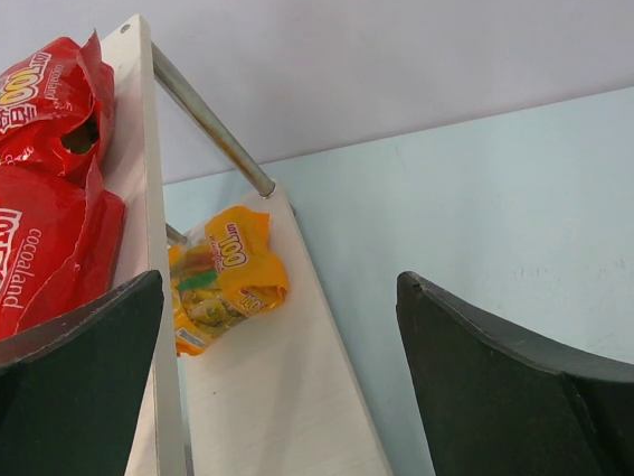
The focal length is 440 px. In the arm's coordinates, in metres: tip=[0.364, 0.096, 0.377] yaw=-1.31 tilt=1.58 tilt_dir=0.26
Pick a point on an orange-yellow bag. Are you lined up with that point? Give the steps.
Orange-yellow bag: pixel (227, 277)
Where the gripper would land if it went straight down: (480, 471)
Gap right in the picture ≈ -0.195 m
Gap up in the picture ≈ 0.191 m
Picture right, in the arm's axes = (cos(yaw), sin(yaw)) = (cos(-1.31), sin(-1.31)) = (0.258, -0.966)
Picture up, in the arm's axes = (-sin(yaw), cos(yaw)) = (0.966, 0.258)
Move = gap right × picture right + gap up × picture up = -0.195 × (0.258, -0.966) + 0.191 × (0.966, 0.258) = (0.134, 0.238) m
Goal = tip + move = (0.364, 0.096) + (0.134, 0.238) = (0.498, 0.334) m
Length of the move = √(0.134² + 0.238²) = 0.273 m
Lined up (within 0.02 m)? 0.273 ≥ 0.02, so no
